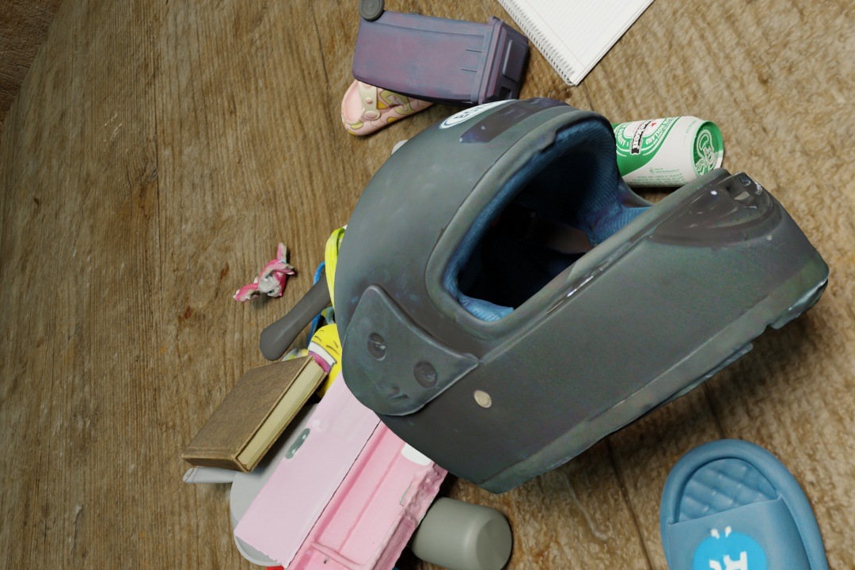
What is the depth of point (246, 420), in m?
0.846
